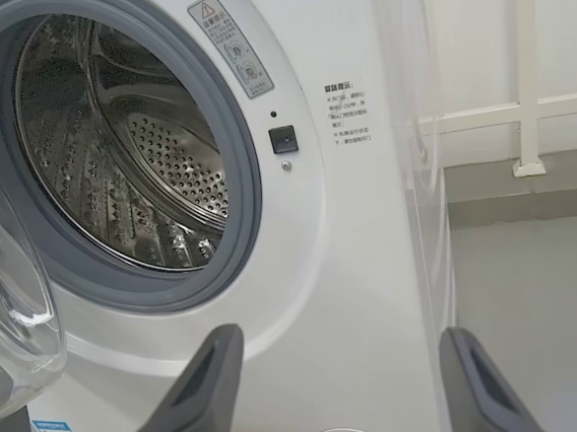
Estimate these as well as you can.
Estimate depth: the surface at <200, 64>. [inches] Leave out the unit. 16
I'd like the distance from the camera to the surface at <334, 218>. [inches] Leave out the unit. 16
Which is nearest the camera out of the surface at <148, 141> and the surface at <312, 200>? surface at <312, 200>
